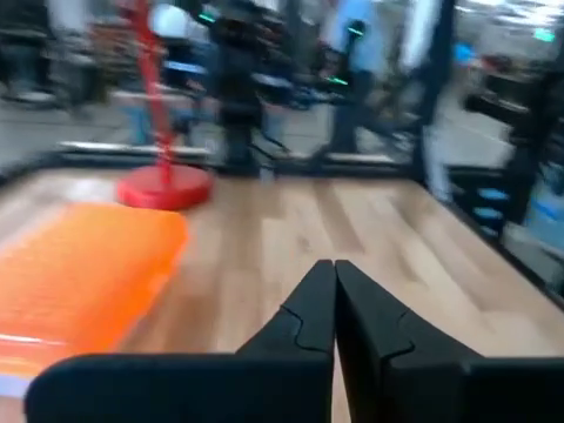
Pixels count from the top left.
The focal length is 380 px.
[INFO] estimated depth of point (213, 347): 33.2 cm
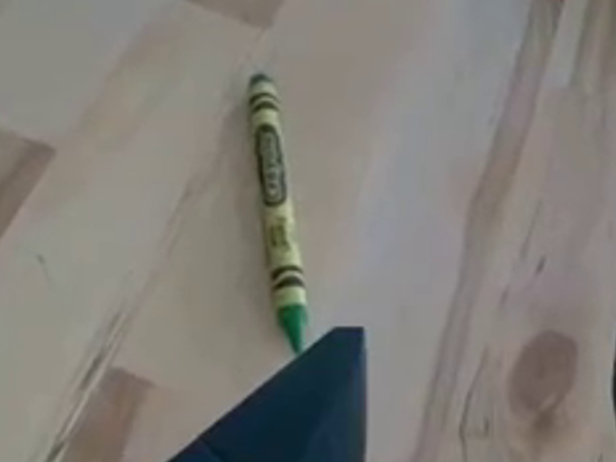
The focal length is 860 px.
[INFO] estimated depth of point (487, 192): 26.1 cm
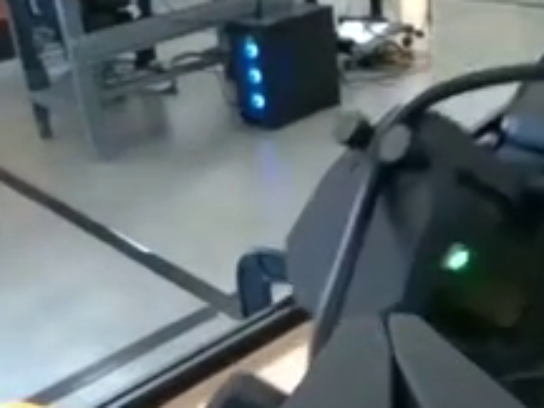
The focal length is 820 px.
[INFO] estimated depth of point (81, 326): 240.6 cm
